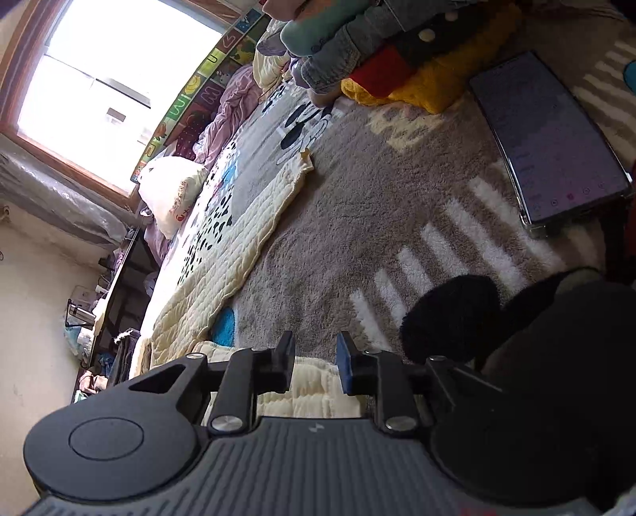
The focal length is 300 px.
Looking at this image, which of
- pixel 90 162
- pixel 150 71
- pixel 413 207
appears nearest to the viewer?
pixel 413 207

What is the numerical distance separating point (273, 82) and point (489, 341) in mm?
1234

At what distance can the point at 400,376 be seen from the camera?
0.08 metres

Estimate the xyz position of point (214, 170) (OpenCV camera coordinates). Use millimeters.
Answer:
(-412, -404, 1131)

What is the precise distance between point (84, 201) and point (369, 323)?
2201mm

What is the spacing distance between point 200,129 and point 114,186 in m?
0.86

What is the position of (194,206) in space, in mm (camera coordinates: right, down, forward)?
(-498, -256, 1146)

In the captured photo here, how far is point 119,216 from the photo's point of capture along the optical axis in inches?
70.68

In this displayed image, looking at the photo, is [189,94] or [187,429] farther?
[189,94]

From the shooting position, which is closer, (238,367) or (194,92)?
(238,367)

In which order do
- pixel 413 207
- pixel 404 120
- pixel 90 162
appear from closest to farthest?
pixel 413 207 < pixel 404 120 < pixel 90 162

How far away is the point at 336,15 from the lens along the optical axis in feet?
0.60

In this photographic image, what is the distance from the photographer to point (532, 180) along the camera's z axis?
12.8 cm

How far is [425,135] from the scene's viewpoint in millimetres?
223

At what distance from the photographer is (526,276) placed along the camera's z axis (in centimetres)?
12.5

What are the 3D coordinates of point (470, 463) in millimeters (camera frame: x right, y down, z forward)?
(29, 36, 40)

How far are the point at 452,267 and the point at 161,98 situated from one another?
2.01 metres

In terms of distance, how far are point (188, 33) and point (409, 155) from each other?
1912 mm

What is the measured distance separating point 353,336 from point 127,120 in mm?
2086

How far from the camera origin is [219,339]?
1.200 ft

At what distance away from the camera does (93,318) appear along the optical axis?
1476 millimetres

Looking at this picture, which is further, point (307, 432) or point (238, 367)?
point (238, 367)

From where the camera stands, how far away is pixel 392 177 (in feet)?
0.77
